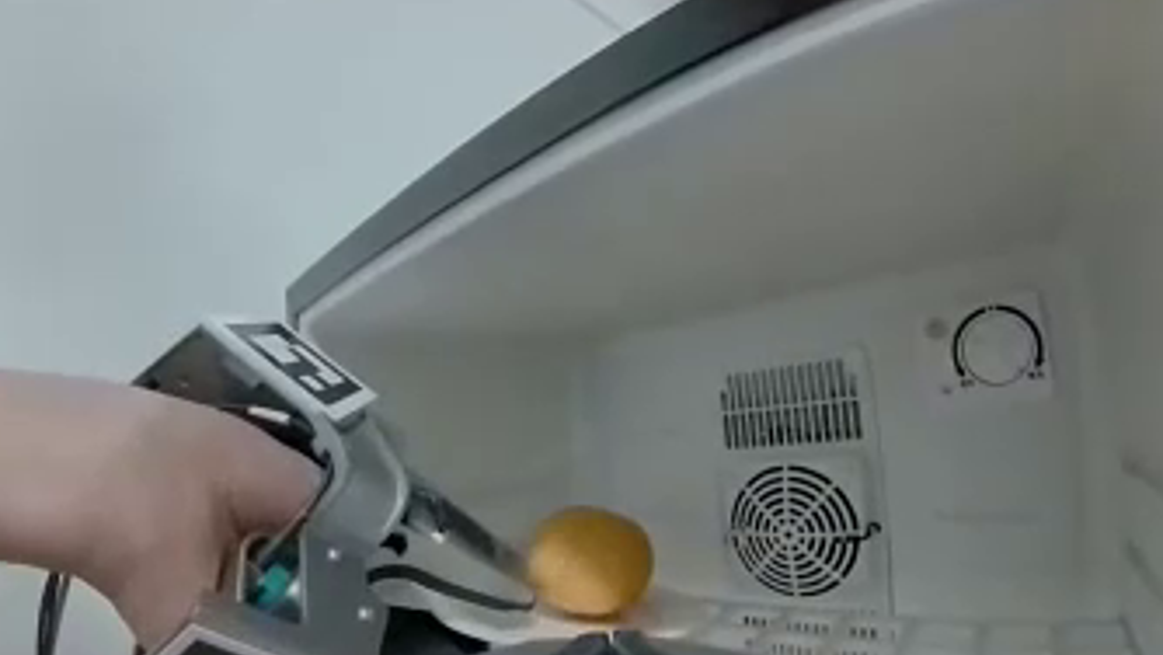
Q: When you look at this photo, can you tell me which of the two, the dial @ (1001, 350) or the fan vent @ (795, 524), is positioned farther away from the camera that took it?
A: the fan vent
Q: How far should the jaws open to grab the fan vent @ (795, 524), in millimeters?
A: 79mm
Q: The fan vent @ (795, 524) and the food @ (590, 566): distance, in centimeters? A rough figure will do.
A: 12cm
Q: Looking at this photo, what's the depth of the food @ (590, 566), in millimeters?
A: 248mm
